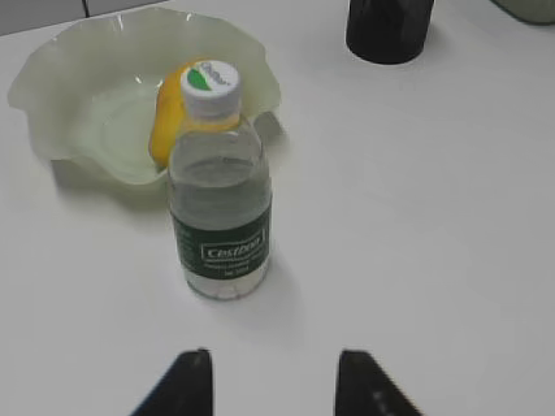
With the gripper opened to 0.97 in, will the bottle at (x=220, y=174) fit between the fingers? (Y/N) N.
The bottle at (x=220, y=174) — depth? That's 13.9 in.
